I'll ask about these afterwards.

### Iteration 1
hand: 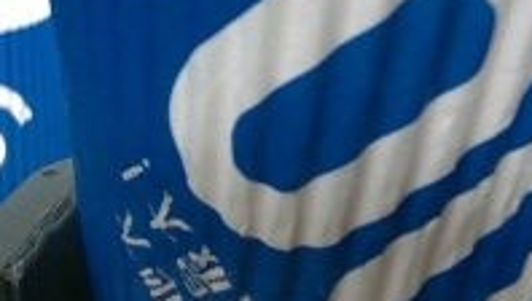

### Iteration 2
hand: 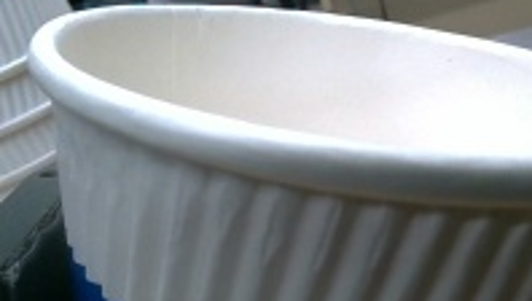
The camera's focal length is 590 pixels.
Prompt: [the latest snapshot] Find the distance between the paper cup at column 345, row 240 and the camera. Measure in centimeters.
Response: 5.0 centimeters

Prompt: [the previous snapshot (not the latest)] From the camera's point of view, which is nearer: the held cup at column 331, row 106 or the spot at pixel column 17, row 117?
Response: the held cup at column 331, row 106

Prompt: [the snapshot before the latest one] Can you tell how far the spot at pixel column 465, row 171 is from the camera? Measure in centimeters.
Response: 5.2 centimeters

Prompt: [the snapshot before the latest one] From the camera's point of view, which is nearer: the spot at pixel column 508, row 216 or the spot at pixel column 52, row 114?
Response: the spot at pixel column 508, row 216

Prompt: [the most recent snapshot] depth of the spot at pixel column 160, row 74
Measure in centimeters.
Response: 9.9 centimeters

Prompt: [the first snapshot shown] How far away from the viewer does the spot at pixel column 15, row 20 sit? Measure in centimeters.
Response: 15.6 centimeters

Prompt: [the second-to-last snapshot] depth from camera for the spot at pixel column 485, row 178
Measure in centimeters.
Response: 5.3 centimeters

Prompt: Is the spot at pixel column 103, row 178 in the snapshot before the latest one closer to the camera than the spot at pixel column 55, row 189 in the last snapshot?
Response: yep

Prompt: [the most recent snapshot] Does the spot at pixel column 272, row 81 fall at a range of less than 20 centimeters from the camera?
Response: yep

